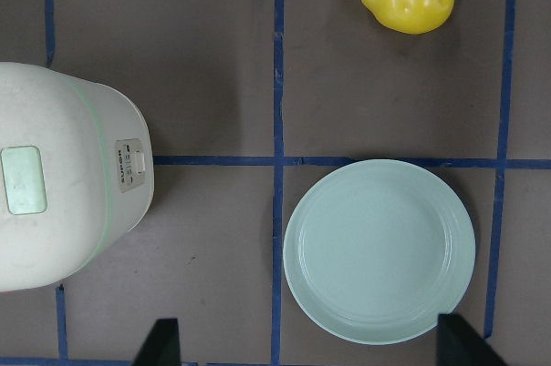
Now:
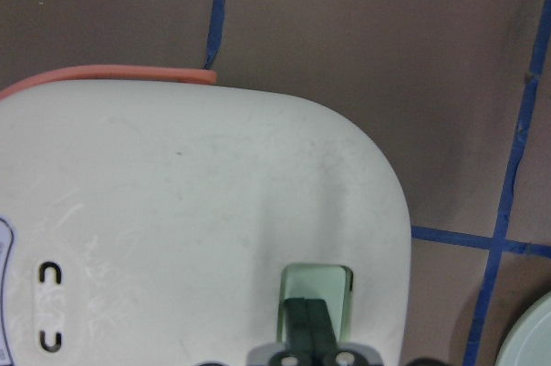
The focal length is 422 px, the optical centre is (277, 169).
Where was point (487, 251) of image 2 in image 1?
[272, 167]
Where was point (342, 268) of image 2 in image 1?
[32, 146]
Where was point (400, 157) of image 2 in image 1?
[195, 107]
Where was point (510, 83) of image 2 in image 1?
[262, 42]
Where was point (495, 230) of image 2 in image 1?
[275, 151]
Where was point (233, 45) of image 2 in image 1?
[64, 46]
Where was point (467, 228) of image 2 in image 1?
[254, 152]
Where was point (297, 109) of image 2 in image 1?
[1, 67]
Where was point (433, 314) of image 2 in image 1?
[243, 220]
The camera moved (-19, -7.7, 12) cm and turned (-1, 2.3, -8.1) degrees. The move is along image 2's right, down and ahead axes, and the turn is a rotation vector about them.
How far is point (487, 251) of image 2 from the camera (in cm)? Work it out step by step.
Same point in image 1: (272, 167)
Lens distortion: small
With the camera's turn undone = (272, 167) rotated by (1, -2.3, 8.1) degrees = (256, 158)
Parallax in x = 256 - 487 = -231 px
Pixels from centre = 256 - 277 = -21 px
Depth = (focal length × move right - pixels from centre × move ahead) / parallax = (422 × (-19) - (-21) × 12) / (-231) = (-8018 - (-252)) / (-231) = -7766 / (-231) = 33.6 cm
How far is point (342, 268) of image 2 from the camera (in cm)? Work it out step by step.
Same point in image 1: (32, 146)
Lens distortion: small
With the camera's turn undone = (32, 146) rotated by (1, -2.3, 8.1) degrees = (15, 102)
Parallax in x = 15 - 342 = -327 px
Pixels from centre = 15 - 277 = -262 px
Depth = (focal length × move right - pixels from centre × move ahead) / parallax = (422 × (-19) - (-262) × 12) / (-327) = (-8018 - (-3144)) / (-327) = -4874 / (-327) = 14.9 cm
